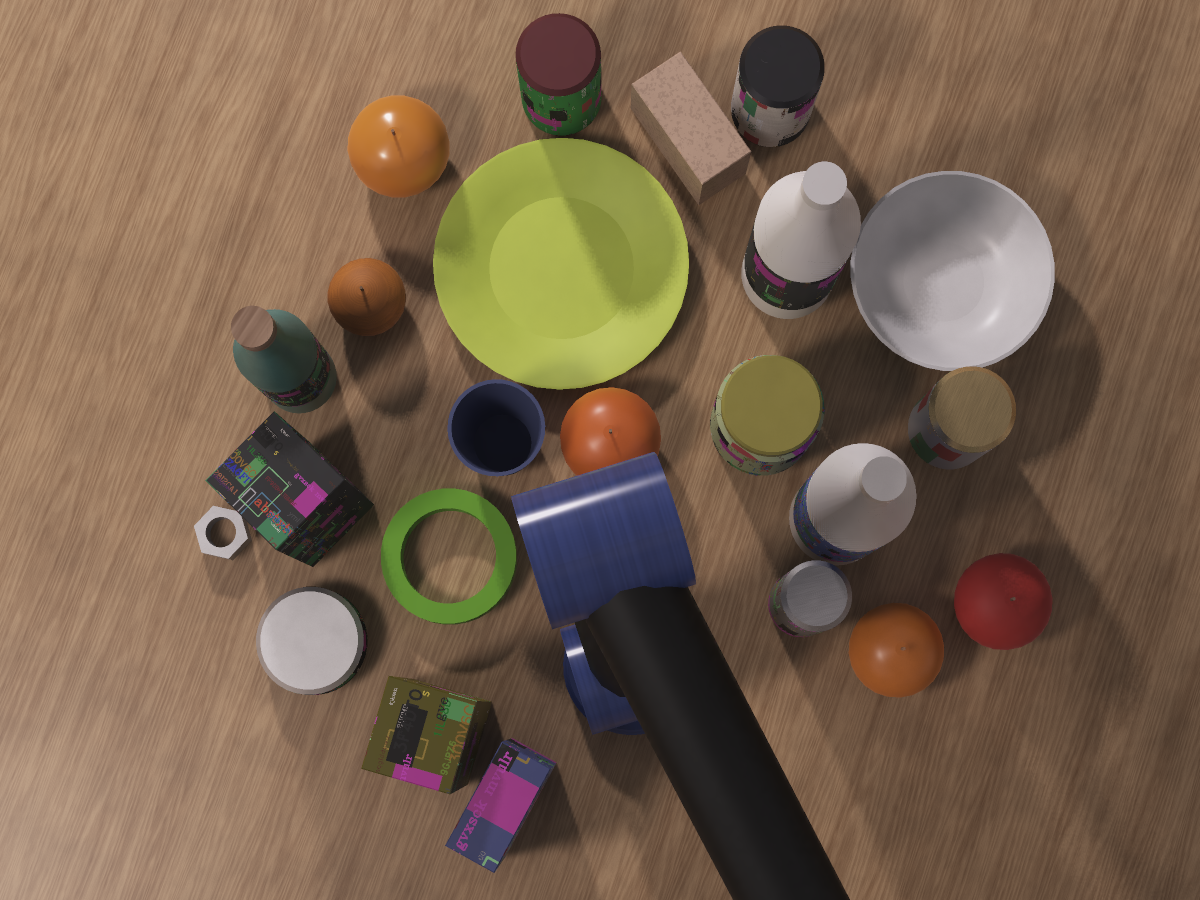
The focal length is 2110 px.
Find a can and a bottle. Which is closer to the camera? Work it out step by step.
Can: at (776, 85), depth: about 162.1 cm
Bottle: at (852, 504), depth: about 147.0 cm
Comparison: 147.0 < 162.1
Answer: bottle
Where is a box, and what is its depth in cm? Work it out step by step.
Pixel: (426, 735)
Opposite edges: (412, 783), (440, 687)
Size in pixels = sqrt((440 - 412)^2 + (783 - 687)^2) = 100 px
True size: about 7.0 cm
Distance from the camera = focal length * true size / size in pixels = 2110 * 7.0 / 100 = 147.7 cm
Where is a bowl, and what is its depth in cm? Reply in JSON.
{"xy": [952, 270], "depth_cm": 172.3}
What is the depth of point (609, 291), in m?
1.72
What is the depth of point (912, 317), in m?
1.72
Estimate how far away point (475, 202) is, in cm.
171.9
